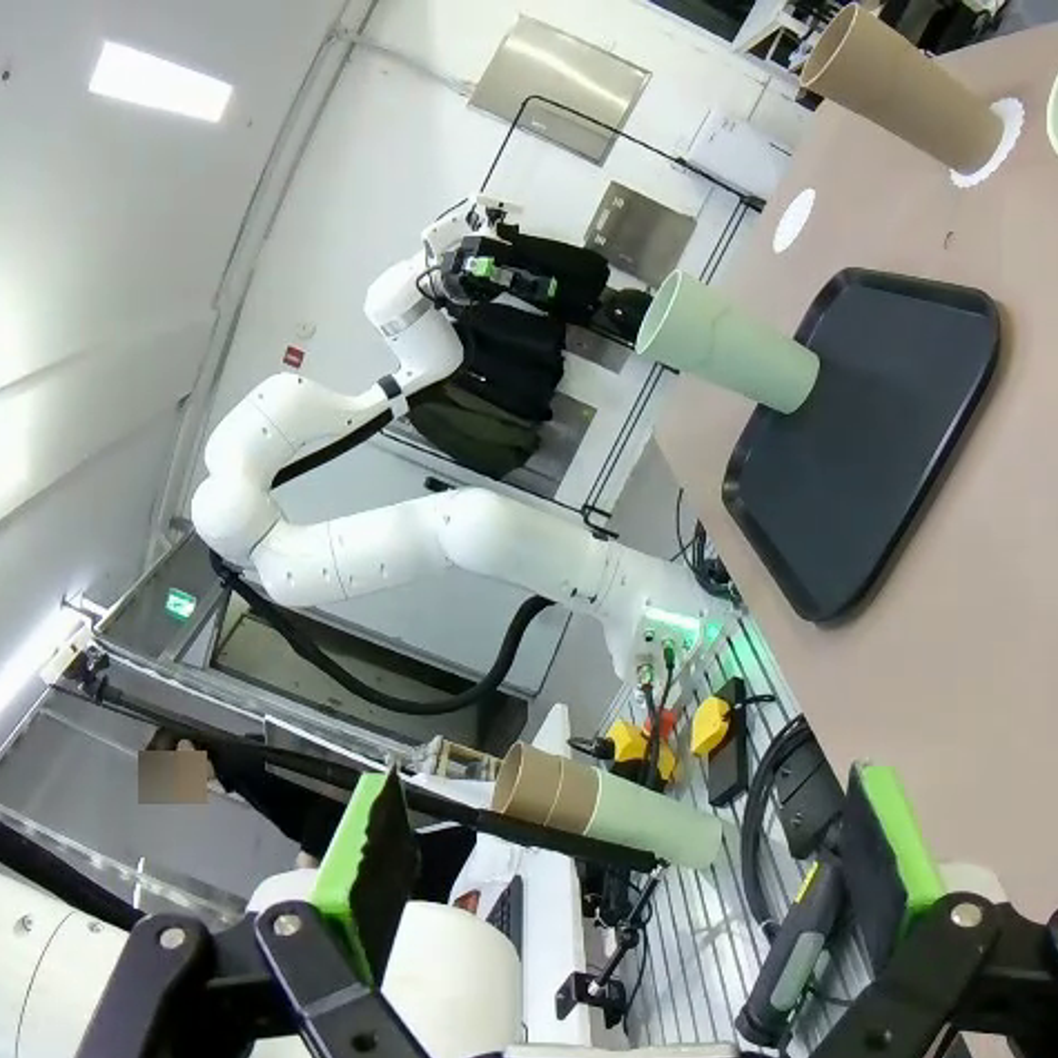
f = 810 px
1. Pulling the brown cup at column 865, row 67 toward the side edge of the photo it's farthest from: left or right?
left
2. Pushing a blind up over this picture from the bottom, which disappears first: the mint cup at column 698, row 332 or the brown cup at column 865, row 67?
the mint cup
3. If you removed whichever of the mint cup at column 698, row 332 or the brown cup at column 865, row 67 is further left in the image, which would remain?
the brown cup
